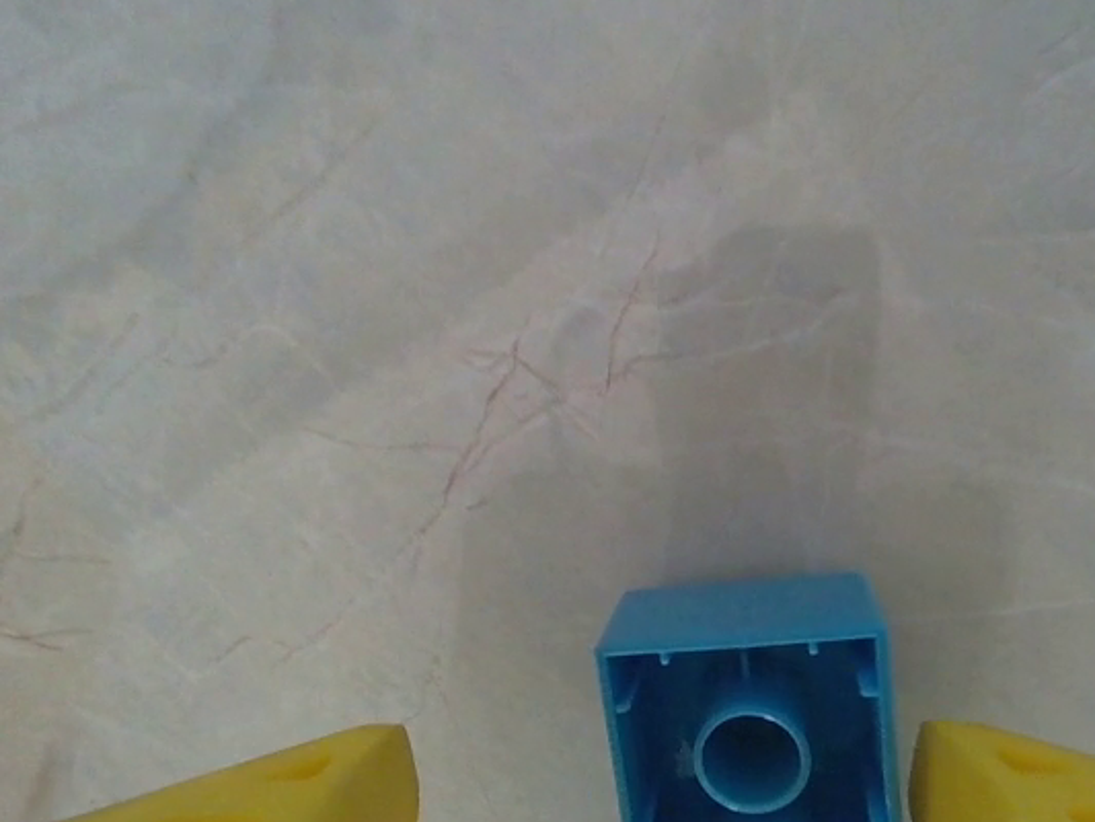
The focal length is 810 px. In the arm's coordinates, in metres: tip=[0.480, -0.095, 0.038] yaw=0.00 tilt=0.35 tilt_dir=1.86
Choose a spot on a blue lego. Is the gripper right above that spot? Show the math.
Blue lego: at (748, 769)
Where the gripper would land: (663, 752)
Offset right in the picture ≈ 0.010 m
Offset up in the picture ≈ -0.002 m
Picture right, in the arm's axes = (cos(yaw), sin(yaw)) = (cos(0.00), sin(0.00)) = (1.000, 0.000)
Picture up, in the arm's axes = (-sin(yaw), cos(yaw)) = (0.000, 1.000)
Move = offset right * picture right + offset up * picture up = 0.010 * (1.000, 0.000) + (-0.002) * (0.000, 1.000) = (0.010, -0.002) m
New position = tip + move = (0.480, -0.095) + (0.010, -0.002) = (0.490, -0.097) m
Length of the move = sqrt(0.010^2 + (-0.002)^2) = 0.010 m
Lined up (within 0.02 m)? 0.010 < 0.02, so yes
